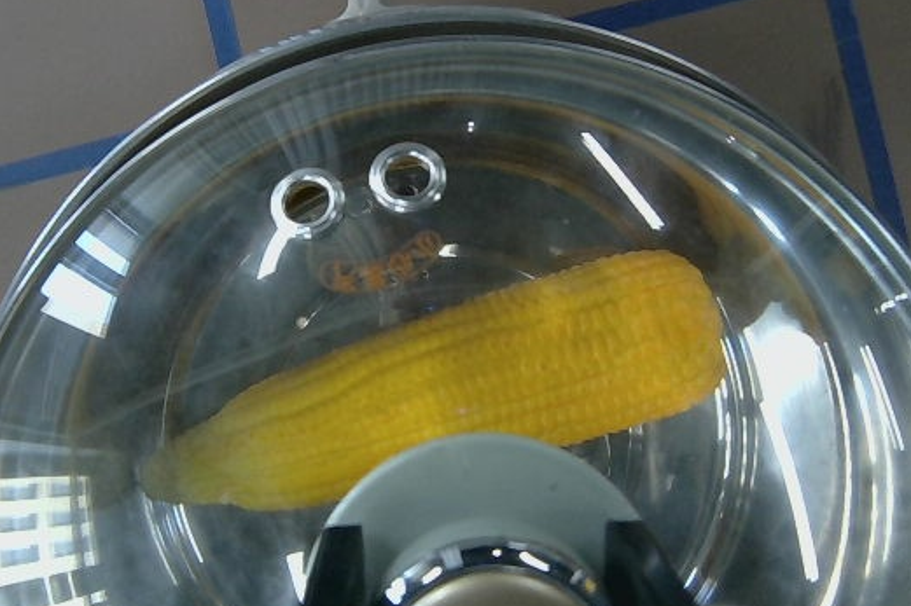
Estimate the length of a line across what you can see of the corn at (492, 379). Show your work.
True span ≈ 16.9 cm
Edge pixels: (144, 484), (718, 312)
Span in pixels = √((718 − 144)² + (484 − 312)²) = 599 px
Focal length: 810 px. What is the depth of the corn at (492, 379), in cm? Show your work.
Depth = focal length × true span ÷ span in pixels = 810 × 16.9 ÷ 599 = 22.9 cm
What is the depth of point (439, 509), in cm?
14.1
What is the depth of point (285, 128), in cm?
20.3
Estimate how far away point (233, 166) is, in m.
0.207
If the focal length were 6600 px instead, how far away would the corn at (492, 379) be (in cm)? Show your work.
Depth = focal length × true span ÷ span in pixels = 6600 × 16.9 ÷ 599 = 186.2 cm
